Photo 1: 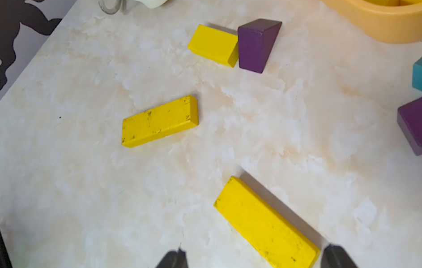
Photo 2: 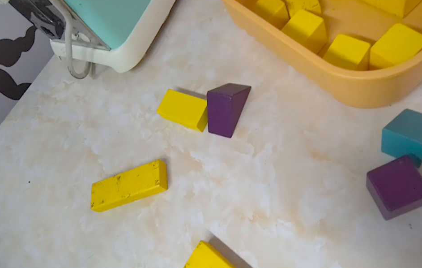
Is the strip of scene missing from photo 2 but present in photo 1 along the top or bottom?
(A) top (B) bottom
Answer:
(B) bottom
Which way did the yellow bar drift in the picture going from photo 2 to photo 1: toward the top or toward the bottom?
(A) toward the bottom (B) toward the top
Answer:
(B) toward the top
